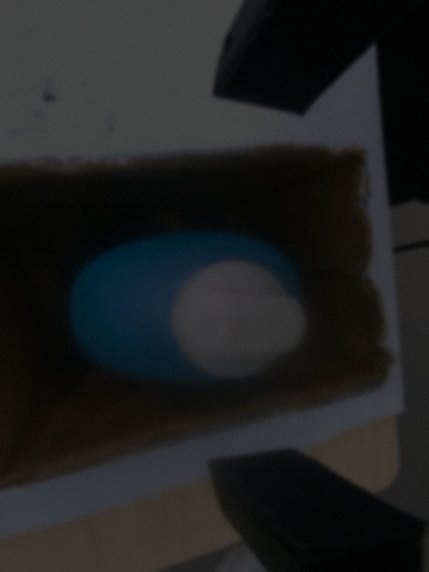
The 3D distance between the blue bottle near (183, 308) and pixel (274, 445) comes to 10.4 inches.
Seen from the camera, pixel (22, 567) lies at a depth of 11.3 inches.
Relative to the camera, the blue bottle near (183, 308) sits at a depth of 4.1 inches.
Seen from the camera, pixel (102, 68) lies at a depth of 10.8 inches.
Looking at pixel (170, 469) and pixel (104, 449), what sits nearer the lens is pixel (104, 449).
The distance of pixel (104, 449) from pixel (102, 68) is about 9.9 inches.
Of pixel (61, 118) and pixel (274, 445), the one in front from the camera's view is pixel (61, 118).
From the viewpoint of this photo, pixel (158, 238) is 5.4 inches away.
